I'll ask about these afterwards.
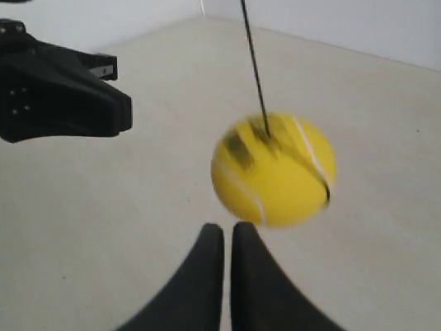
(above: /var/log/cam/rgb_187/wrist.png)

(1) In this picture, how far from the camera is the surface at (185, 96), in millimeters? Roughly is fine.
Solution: 653 millimetres
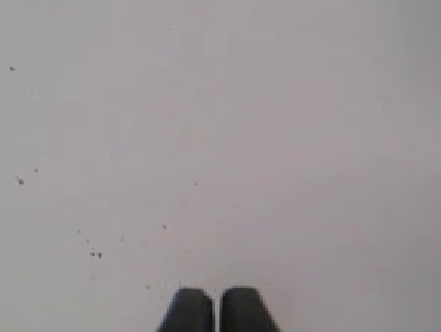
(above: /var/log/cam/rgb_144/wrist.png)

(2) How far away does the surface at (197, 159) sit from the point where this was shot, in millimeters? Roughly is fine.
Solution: 633 millimetres
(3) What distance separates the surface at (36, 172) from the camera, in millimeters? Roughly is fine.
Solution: 684 millimetres
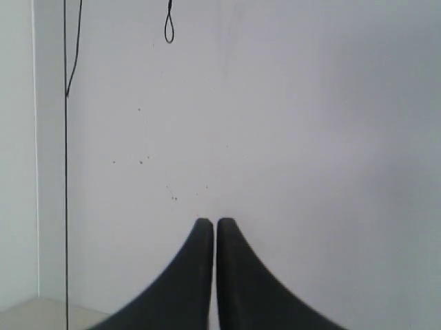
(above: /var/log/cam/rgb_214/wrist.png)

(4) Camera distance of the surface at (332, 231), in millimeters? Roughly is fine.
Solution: 569 millimetres
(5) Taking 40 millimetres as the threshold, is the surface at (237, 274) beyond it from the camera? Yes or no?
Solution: Yes
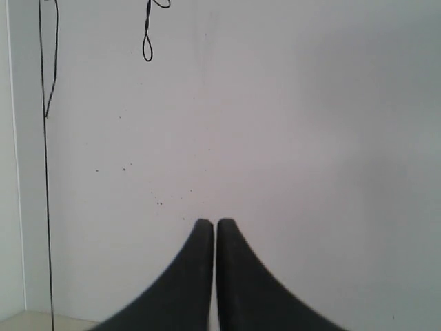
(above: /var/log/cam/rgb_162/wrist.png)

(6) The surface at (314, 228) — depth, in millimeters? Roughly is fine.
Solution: 584 millimetres
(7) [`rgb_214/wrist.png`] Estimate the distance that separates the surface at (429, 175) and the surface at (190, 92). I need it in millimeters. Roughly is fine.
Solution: 418 millimetres
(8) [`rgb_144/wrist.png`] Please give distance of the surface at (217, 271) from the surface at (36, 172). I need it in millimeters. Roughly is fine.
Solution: 195 millimetres
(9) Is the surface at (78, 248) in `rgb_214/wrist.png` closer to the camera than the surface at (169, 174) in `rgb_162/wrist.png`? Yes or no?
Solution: No
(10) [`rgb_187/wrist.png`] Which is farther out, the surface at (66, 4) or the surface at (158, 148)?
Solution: The surface at (66, 4)
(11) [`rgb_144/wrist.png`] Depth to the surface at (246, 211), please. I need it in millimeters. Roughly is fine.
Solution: 625 millimetres
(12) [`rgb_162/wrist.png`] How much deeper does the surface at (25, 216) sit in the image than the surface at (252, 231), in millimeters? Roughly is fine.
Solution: 158 millimetres
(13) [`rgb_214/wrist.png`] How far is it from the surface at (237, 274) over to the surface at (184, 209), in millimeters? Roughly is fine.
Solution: 594 millimetres
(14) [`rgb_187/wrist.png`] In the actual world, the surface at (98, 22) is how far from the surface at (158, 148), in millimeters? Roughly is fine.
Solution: 533 millimetres
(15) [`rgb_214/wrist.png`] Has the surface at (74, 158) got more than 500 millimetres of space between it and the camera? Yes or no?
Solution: Yes
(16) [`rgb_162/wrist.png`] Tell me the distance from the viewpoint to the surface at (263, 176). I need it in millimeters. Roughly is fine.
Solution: 604 millimetres
